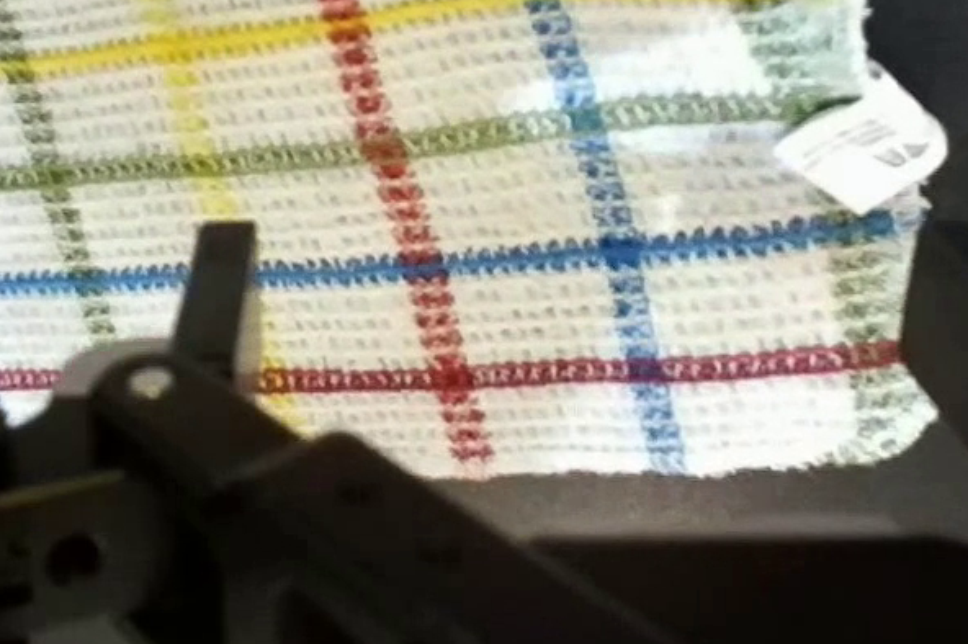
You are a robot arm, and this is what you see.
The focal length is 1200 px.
Tell me the distance from the viewpoint to the white label seen at x=864, y=143. Round it. -> I'd estimate 22 centimetres.
4 centimetres of clearance, enough for the white label seen at x=864, y=143? (Y/N) -> Y
